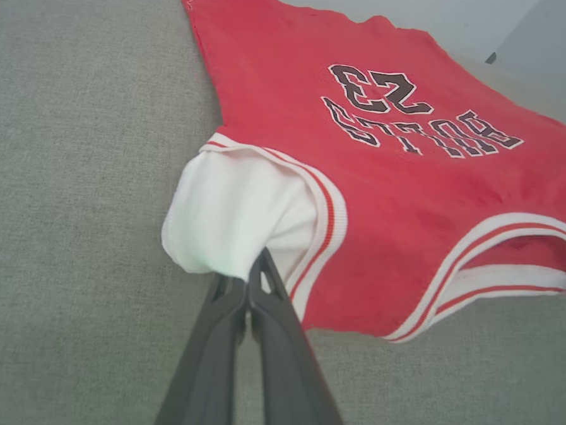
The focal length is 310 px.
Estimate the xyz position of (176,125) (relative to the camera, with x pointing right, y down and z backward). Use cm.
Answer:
(-8.5, -7.0, -23.9)

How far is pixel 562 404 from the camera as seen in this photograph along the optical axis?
244 millimetres

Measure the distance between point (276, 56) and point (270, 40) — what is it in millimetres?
29

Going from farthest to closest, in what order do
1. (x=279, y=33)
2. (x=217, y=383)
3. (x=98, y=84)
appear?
(x=279, y=33), (x=98, y=84), (x=217, y=383)

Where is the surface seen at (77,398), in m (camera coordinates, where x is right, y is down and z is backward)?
(-0.113, 0.103, -0.159)

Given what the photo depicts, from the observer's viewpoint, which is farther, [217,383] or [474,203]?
[474,203]

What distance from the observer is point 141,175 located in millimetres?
213

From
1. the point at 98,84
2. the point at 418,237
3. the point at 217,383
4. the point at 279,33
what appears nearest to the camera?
the point at 217,383

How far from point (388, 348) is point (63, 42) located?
374 millimetres

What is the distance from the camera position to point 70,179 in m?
0.199

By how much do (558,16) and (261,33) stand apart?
0.730m

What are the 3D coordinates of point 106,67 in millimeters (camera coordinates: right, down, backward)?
(-156, -129, -251)

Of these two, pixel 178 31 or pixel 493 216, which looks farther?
pixel 178 31

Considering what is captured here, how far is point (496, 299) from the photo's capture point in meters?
0.252

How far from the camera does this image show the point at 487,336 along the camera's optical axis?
240mm

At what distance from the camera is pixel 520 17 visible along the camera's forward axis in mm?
624

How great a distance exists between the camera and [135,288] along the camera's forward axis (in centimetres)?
18.6

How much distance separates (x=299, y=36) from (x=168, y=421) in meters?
0.353

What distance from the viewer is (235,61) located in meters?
0.266

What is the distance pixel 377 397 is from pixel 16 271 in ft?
0.793

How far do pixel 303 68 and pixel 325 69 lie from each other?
24mm

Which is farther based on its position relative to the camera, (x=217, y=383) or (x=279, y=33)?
(x=279, y=33)

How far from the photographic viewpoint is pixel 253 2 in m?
0.334
